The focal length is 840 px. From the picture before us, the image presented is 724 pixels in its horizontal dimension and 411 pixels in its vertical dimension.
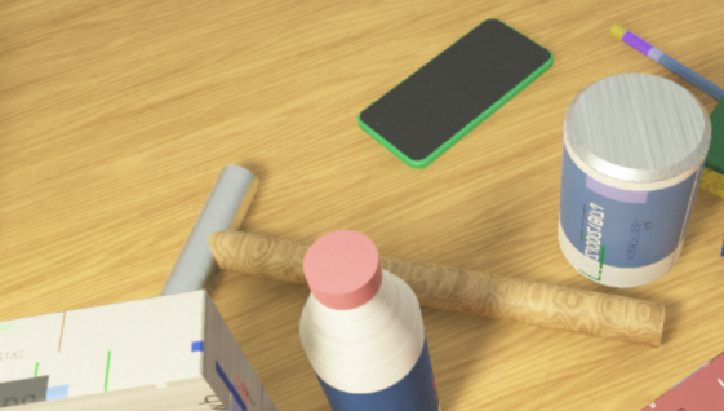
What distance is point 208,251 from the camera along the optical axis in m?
0.520

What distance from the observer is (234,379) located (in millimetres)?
315

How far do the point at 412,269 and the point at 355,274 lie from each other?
16.0 cm

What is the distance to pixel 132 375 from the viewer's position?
0.919 feet

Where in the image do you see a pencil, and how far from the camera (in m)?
[667,62], 0.576 m

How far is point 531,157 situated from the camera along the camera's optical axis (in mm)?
555

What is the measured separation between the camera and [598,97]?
43.2cm

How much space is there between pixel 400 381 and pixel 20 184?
0.360 meters

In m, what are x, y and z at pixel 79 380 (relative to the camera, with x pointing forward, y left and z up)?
(0.282, 0.091, -0.056)

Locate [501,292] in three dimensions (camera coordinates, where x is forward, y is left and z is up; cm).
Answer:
(47.0, -7.8, -4.9)

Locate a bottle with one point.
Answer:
(369, 350)

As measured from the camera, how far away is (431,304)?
19.12 inches

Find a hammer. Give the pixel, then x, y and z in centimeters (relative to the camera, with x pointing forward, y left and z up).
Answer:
(429, 282), at (48.2, -3.9, -4.4)

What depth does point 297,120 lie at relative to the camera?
1.990ft

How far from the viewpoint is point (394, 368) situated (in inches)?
14.26

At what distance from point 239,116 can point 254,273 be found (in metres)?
0.146
